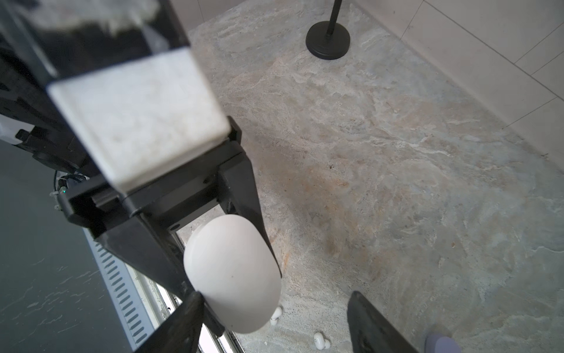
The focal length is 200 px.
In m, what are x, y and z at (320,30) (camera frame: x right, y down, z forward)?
(0.130, -0.395, 0.520)

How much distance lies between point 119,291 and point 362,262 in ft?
1.41

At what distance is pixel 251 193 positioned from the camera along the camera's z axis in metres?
0.12

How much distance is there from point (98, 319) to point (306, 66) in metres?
0.65

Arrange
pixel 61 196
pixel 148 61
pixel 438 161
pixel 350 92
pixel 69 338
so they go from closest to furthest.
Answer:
pixel 148 61
pixel 61 196
pixel 69 338
pixel 438 161
pixel 350 92

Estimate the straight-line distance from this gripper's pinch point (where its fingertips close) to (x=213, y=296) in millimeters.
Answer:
30

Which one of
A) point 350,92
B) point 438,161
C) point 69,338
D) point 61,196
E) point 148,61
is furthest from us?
point 350,92

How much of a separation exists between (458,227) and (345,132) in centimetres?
27.9

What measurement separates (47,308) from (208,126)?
0.50 meters

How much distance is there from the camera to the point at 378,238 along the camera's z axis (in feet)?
1.23

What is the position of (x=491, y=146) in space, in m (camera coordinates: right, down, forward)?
(0.485, -0.093, 0.436)

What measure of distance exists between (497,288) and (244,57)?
697 mm

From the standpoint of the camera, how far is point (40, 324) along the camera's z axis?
0.32 meters

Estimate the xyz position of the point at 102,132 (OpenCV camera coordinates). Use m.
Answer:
(-0.035, -0.011, 0.040)

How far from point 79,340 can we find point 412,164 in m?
0.68

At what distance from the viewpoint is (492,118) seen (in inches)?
18.04

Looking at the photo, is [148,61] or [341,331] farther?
[341,331]

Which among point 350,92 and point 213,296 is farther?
point 350,92

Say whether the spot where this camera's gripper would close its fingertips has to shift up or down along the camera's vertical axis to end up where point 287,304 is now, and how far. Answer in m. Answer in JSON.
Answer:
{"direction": "down", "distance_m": 0.132}

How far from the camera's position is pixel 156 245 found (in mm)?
100

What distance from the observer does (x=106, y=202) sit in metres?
0.10

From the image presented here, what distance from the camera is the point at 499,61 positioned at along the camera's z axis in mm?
432

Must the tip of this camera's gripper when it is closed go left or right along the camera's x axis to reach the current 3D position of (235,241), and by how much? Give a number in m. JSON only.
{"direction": "left", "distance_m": 0.019}

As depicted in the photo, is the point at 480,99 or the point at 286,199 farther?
the point at 480,99

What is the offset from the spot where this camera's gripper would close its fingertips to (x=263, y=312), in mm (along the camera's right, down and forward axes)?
(-3, 12, 14)

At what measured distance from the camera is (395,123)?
0.45 meters

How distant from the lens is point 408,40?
0.54 metres
